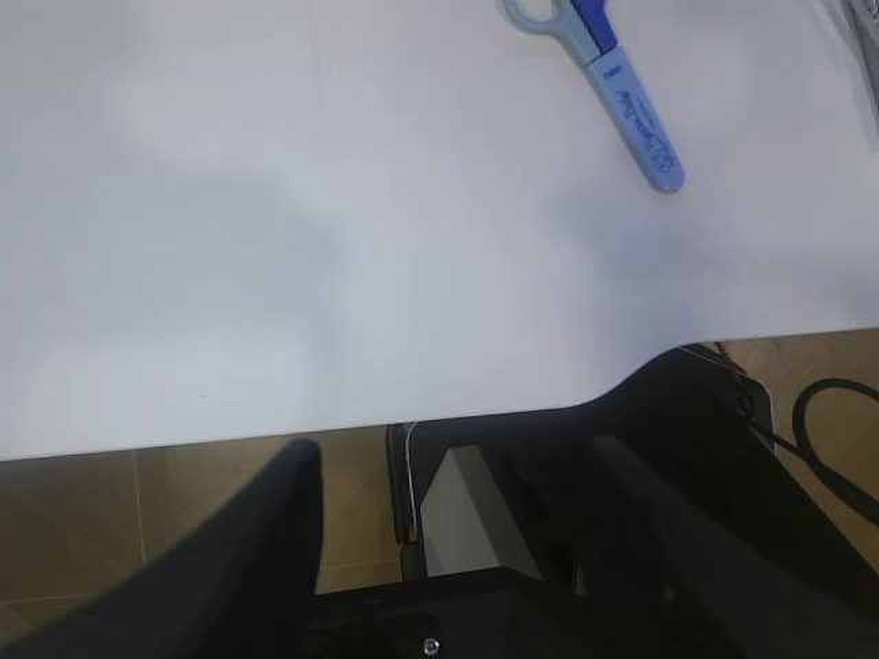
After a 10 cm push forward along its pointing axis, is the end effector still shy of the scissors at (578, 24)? yep
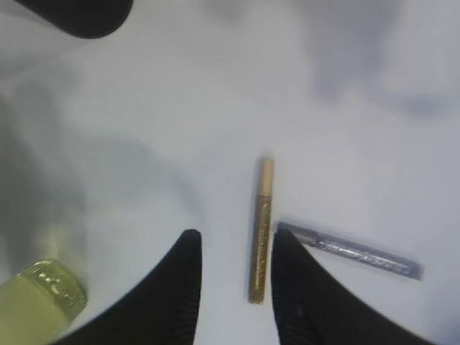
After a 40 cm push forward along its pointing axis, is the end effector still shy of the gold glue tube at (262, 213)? nope
